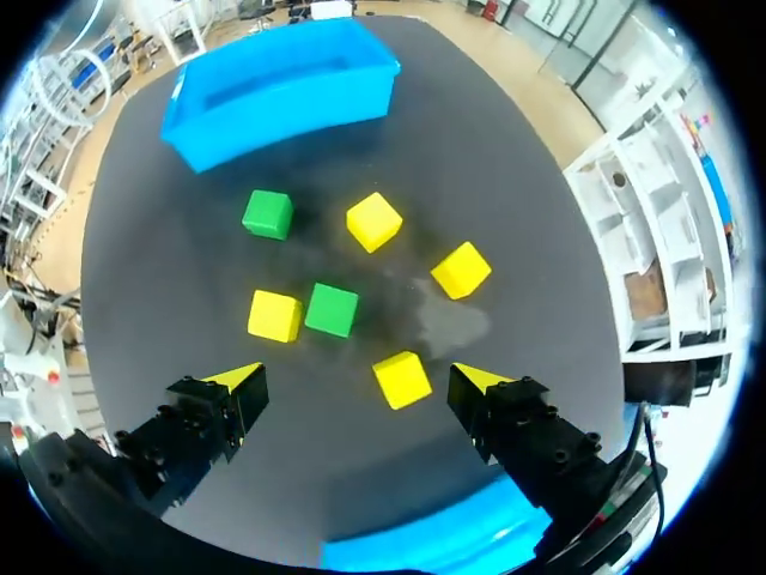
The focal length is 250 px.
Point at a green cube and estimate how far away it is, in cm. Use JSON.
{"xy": [330, 312], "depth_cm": 16.1}
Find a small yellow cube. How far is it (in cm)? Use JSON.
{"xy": [463, 270], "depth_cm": 17.3}
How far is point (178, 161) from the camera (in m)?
0.21
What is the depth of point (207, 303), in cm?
18.7
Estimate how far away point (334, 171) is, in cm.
21.5
